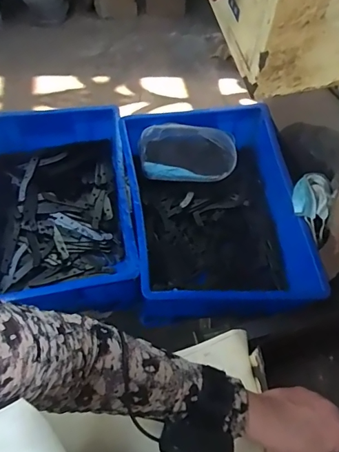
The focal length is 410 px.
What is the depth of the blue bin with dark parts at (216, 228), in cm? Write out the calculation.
Edges: (215, 109), (236, 314)
Actual span ~ 39.2 cm
Span in pixels = sqrt((236 - 215)**2 + (314 - 109)**2) = 206 px
Distance = focal length * actual span / span in pixels = 410 * 39.2 / 206 = 78.0 cm
